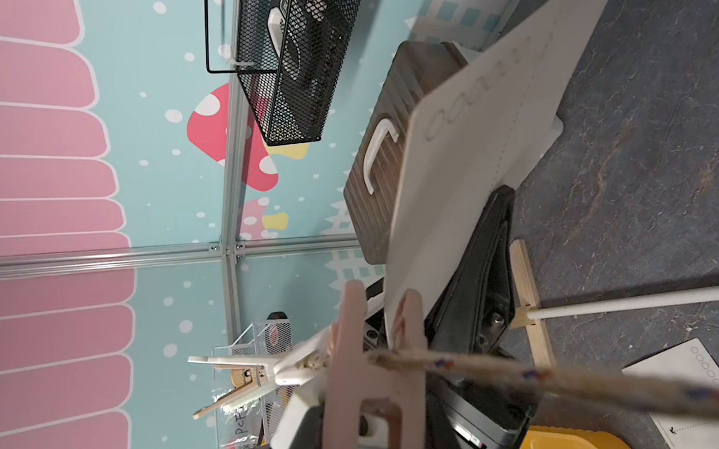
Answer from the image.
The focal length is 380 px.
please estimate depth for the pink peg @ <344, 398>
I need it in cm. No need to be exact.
Roughly 8 cm from the viewpoint.
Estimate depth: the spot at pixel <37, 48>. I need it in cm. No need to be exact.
I'd say 53 cm.
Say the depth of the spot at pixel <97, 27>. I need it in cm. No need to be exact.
The depth is 52 cm.
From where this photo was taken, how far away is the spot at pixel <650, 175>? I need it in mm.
Maybe 442 mm.
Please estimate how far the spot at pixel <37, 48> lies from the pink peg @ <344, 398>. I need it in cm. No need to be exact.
Estimated: 68 cm.
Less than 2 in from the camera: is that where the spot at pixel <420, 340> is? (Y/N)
N
